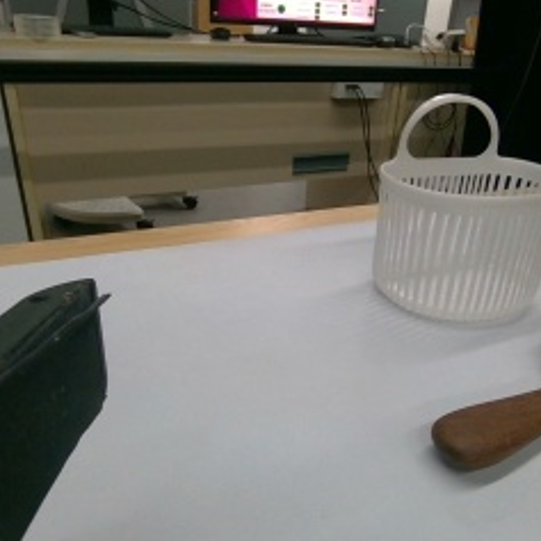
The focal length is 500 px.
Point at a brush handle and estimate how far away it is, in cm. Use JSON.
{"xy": [494, 428], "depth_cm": 23.1}
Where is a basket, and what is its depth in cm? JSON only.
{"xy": [473, 208], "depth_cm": 30.0}
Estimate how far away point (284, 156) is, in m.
1.593
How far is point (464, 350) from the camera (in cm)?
31.7
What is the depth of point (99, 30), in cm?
143.0
